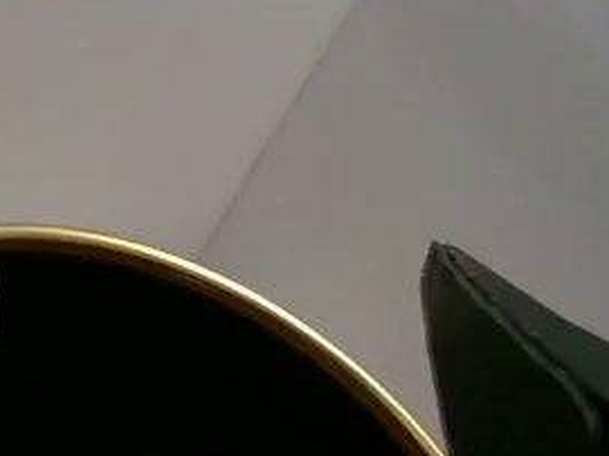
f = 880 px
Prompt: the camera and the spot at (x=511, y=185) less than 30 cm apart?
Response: No

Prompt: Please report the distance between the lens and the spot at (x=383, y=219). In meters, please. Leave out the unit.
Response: 0.558

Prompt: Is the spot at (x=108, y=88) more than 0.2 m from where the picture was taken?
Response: Yes

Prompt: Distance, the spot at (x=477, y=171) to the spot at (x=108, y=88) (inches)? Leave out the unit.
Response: 9.8

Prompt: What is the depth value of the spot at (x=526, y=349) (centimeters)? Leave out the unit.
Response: 10.2

